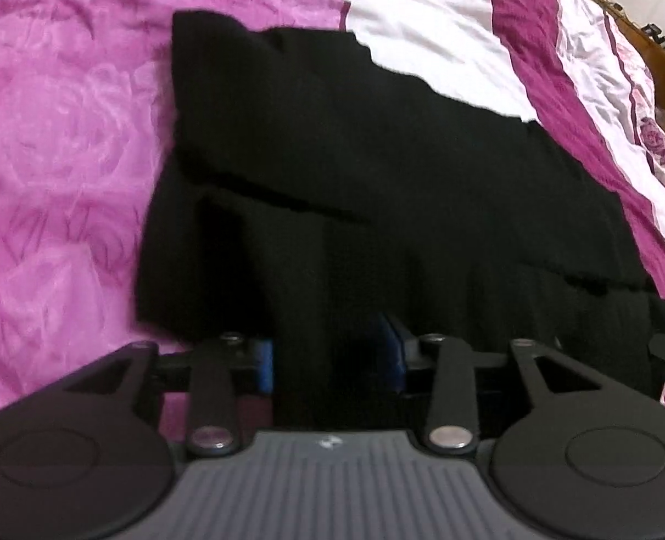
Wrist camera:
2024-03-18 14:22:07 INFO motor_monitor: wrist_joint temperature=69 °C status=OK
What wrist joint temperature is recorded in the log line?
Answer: 69 °C
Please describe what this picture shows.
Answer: A black cloth item lies on pink, white and magenta patterned bedding, with the dark fingers of a gripper visible in the foreground.
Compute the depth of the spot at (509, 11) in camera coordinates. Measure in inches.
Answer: 22 in
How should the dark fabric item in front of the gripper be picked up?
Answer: Pinch a raised fold or edge of the fabric gently and lift it slowly, taking care not to catch the bedding beneath.
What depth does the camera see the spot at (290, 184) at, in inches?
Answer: 8 in
